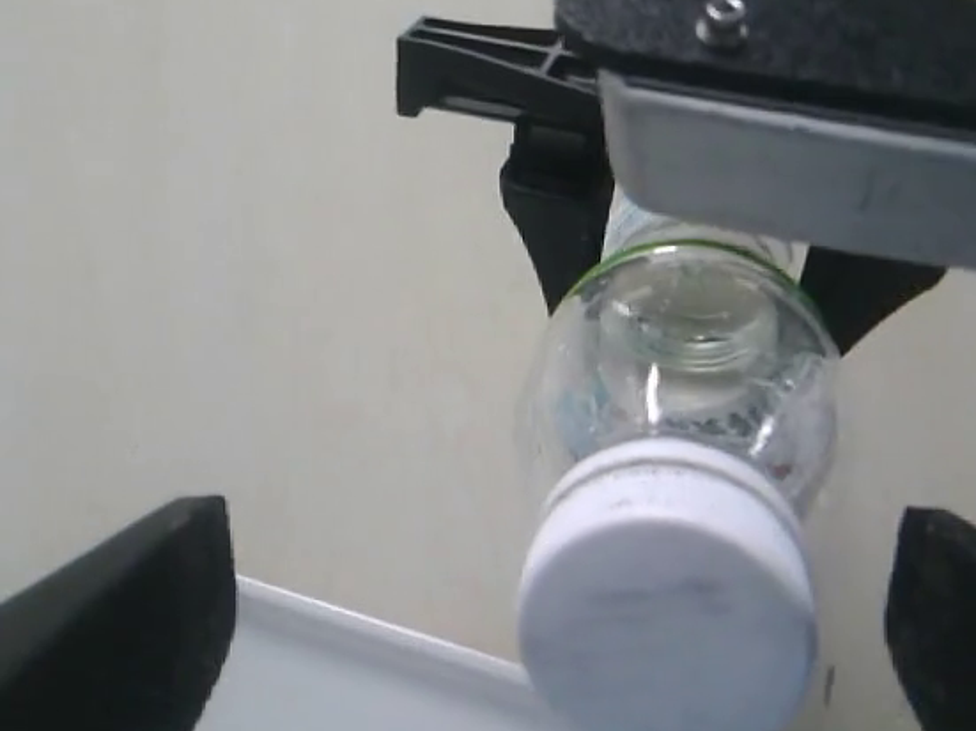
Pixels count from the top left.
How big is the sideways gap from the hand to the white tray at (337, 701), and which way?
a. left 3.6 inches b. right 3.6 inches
a. left 3.6 inches
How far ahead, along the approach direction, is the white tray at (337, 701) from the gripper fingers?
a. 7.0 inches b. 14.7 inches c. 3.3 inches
a. 7.0 inches
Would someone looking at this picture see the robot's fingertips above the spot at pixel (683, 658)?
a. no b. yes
b. yes
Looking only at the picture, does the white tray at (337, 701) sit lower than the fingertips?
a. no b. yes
b. yes
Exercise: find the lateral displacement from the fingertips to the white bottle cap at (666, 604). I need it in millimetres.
right 10 millimetres
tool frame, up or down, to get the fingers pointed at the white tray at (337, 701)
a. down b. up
a. down
